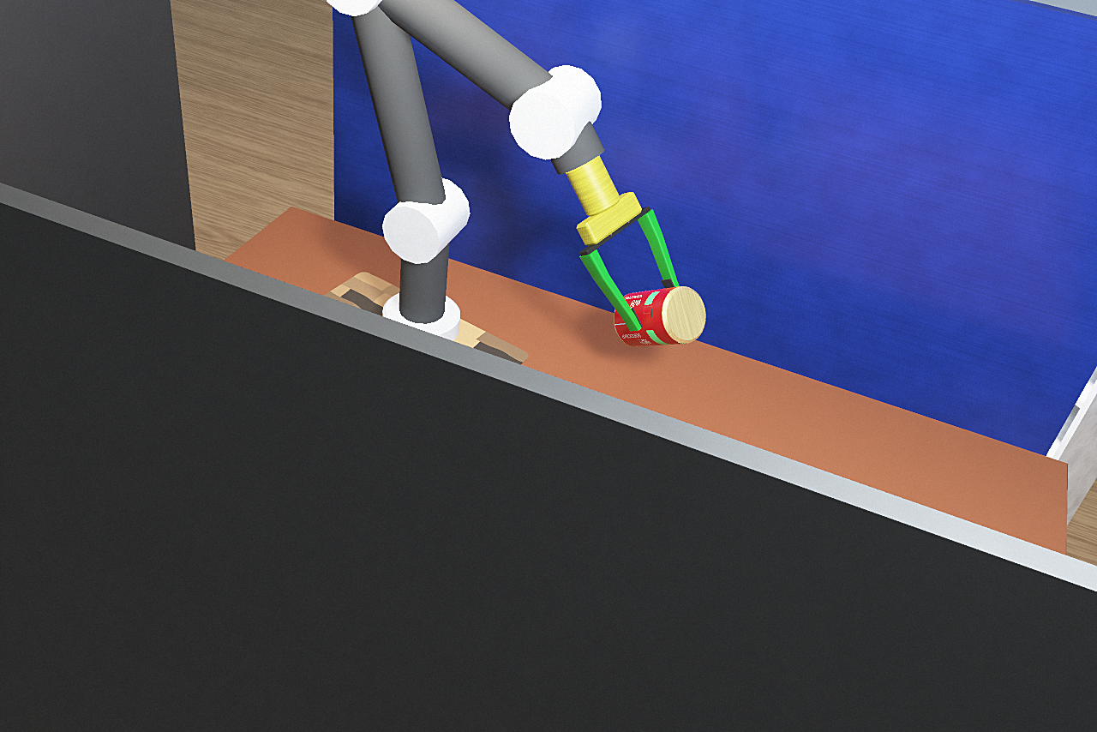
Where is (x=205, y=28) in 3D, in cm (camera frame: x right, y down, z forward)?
(-143.1, -140.6, 449.5)

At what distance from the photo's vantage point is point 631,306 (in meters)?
1.428

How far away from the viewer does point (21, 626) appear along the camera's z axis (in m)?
1.099

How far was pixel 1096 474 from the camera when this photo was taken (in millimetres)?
2417

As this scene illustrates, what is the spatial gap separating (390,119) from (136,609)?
0.690 m

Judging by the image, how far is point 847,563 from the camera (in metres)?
0.636

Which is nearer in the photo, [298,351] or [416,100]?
[298,351]

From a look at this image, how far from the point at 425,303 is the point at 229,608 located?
0.691m

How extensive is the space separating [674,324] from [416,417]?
2.360 ft

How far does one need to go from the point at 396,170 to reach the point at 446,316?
0.251m

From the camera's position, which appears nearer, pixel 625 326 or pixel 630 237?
pixel 625 326

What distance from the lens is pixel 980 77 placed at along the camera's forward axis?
1453 millimetres

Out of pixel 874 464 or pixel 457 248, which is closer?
pixel 874 464

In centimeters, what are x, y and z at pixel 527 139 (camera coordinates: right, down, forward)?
(-2.6, -28.0, 133.3)

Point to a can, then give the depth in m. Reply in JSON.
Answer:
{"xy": [663, 317], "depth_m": 1.370}

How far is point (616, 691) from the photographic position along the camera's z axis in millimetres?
788

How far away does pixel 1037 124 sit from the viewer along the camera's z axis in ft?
4.788

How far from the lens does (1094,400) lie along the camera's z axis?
213.6 cm
